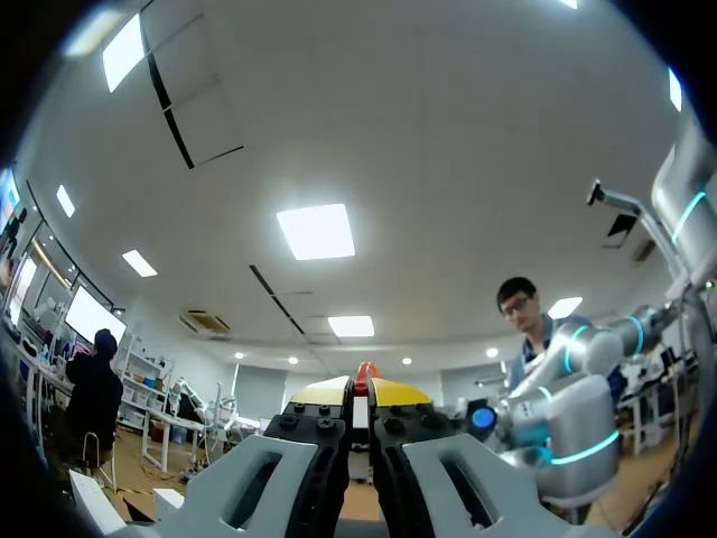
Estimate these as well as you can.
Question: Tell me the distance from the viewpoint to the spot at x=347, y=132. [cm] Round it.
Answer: The depth is 133 cm.

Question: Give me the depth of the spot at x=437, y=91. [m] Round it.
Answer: It's roughly 1.05 m from the lens.

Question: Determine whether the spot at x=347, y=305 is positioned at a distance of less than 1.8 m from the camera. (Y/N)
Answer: N.

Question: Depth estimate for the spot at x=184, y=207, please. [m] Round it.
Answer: About 1.74 m from the camera.

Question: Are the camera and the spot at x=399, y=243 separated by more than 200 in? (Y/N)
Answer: N.

